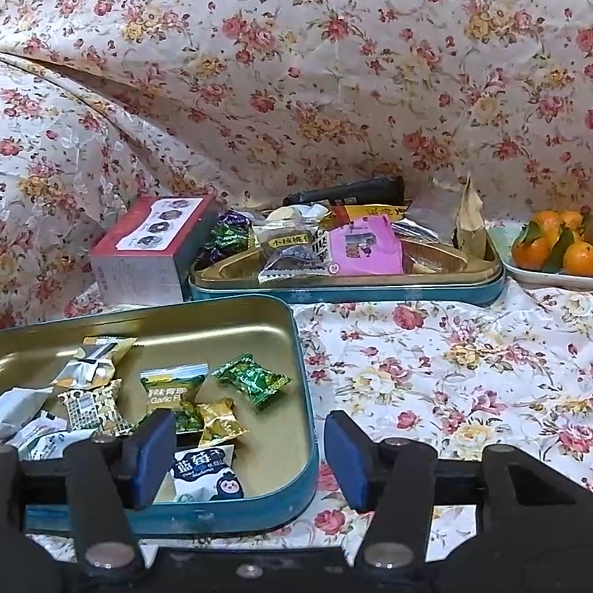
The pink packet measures 0.068 metres across.
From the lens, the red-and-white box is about 0.454 metres away.
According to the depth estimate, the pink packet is 0.431 metres from the camera.
